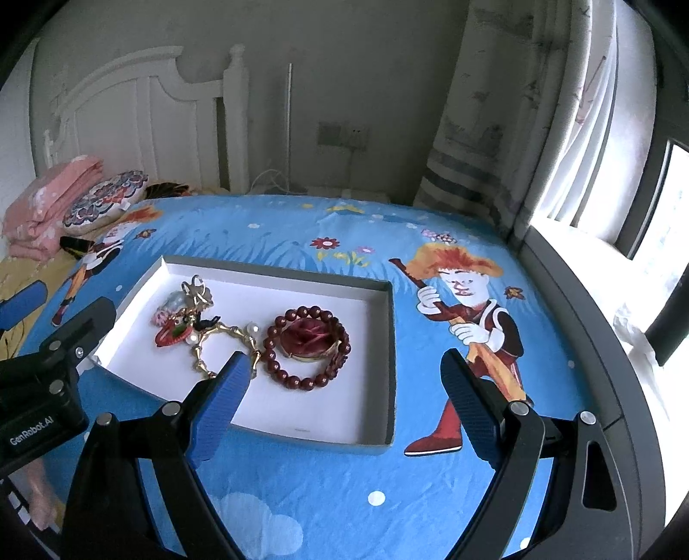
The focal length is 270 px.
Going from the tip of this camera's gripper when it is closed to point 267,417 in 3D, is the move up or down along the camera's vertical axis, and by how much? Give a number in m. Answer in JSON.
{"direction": "down", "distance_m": 0.071}

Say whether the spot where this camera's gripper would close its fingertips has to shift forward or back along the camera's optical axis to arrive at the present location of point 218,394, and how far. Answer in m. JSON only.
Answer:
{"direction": "back", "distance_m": 0.051}

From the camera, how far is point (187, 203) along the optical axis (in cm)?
45.5

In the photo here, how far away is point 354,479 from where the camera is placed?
16.0 centimetres

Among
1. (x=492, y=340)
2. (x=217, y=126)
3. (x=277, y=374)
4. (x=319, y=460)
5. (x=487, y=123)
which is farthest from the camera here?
(x=217, y=126)

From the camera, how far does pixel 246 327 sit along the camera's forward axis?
248 millimetres

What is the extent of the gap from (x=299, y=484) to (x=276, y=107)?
0.990 metres

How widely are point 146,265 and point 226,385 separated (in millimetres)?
354

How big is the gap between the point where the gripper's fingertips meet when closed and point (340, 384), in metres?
0.105

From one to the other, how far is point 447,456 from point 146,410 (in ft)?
0.875

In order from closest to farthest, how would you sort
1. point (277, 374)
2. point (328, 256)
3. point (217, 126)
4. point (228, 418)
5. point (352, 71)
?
point (228, 418) → point (277, 374) → point (328, 256) → point (352, 71) → point (217, 126)

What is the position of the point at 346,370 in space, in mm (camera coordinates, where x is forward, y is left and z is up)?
(232, 0, -78)

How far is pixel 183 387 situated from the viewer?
196mm

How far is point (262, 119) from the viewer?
775mm

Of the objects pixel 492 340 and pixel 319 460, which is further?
pixel 492 340

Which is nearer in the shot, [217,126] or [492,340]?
[492,340]

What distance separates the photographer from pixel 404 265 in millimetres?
366

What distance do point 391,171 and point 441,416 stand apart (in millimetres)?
882

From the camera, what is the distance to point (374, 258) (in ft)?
1.219

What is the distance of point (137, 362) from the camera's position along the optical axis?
0.203m

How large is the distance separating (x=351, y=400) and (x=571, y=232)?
1.871 ft

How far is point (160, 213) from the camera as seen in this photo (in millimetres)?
424

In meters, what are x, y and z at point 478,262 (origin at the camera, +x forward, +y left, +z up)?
(0.391, -0.211, 0.035)

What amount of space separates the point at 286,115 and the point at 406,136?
41.6cm

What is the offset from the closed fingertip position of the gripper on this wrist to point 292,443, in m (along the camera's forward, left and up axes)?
(0.040, 0.041, -0.082)

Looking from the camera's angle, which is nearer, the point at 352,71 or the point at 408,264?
the point at 408,264

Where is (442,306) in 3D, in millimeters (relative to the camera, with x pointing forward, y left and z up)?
(308, -116, -27)
